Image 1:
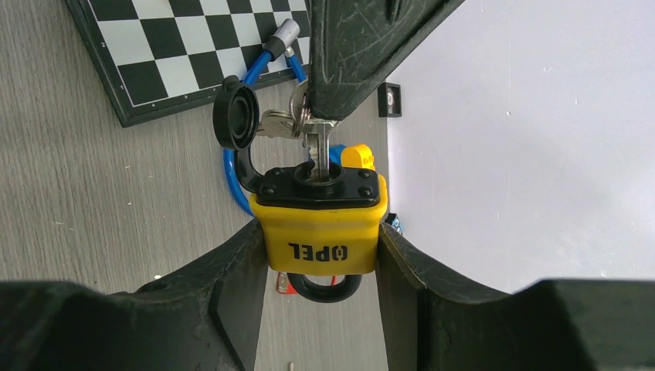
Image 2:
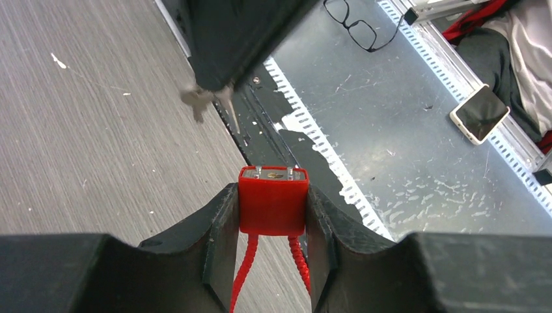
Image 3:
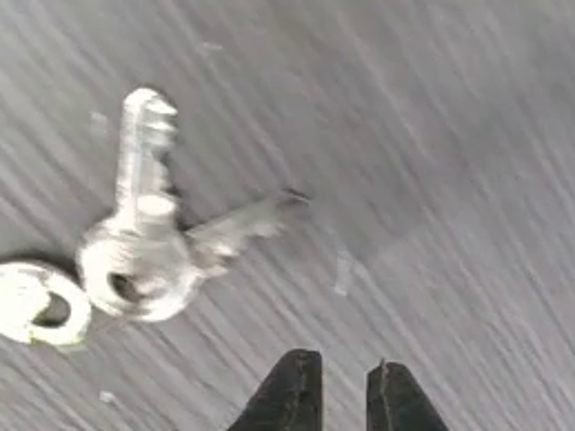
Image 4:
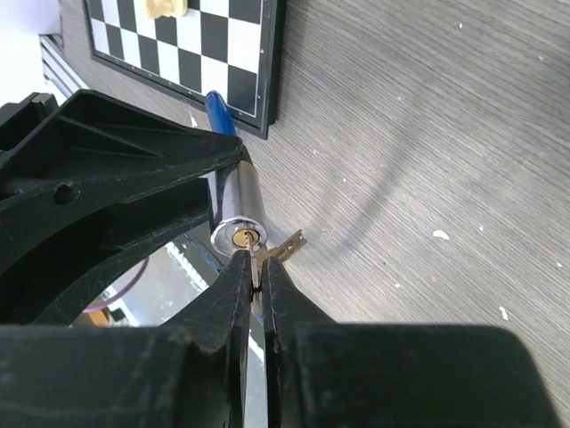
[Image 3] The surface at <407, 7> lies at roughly 145mm from the camera.
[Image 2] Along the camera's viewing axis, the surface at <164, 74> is 389mm out.
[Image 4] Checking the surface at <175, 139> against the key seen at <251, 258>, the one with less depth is the key seen at <251, 258>.
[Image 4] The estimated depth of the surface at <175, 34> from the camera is 352mm.
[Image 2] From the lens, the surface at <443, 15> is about 681mm away.
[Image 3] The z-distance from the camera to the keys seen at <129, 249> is 165mm.
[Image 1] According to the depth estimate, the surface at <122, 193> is 312mm from the camera.
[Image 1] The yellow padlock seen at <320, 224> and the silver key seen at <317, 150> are 26mm apart.
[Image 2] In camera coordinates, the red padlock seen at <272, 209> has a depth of 133mm.
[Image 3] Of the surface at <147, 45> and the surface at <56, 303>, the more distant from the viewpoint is the surface at <56, 303>.
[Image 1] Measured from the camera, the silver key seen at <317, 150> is 120mm away.
